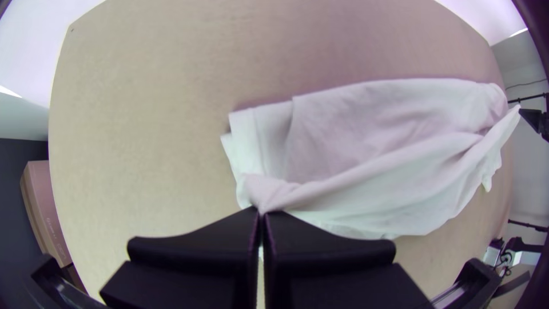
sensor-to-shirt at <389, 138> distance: 17.7cm
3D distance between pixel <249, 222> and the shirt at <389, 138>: 17.9cm
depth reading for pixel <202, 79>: 17.3cm
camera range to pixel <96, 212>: 16.7cm
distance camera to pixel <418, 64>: 18.5cm
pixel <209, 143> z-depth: 17.4cm
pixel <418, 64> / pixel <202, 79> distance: 27.9cm
